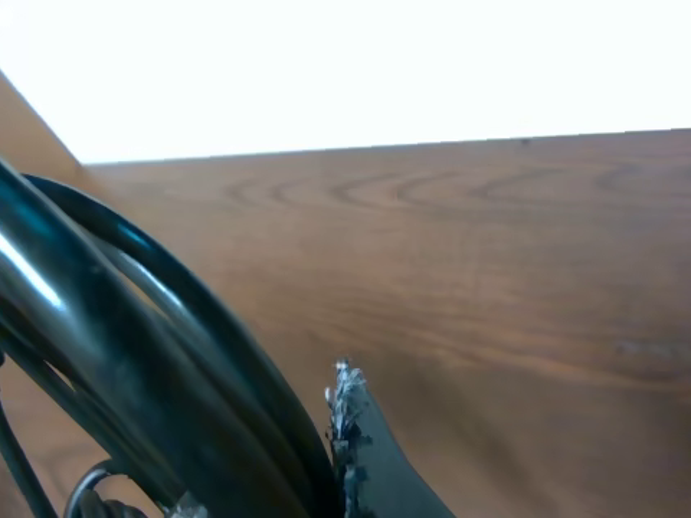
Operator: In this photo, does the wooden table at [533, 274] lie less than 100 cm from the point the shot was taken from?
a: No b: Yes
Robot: b
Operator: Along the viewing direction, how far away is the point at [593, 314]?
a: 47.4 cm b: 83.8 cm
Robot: a
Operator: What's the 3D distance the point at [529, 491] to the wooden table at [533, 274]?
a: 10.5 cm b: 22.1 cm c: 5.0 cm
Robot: b
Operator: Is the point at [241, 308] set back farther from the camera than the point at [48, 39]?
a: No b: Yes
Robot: a
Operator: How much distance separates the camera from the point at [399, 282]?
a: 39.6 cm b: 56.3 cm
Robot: b
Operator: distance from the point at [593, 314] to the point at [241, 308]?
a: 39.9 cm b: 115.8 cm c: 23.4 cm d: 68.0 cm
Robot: a
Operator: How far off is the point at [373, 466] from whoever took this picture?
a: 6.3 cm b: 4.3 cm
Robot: a
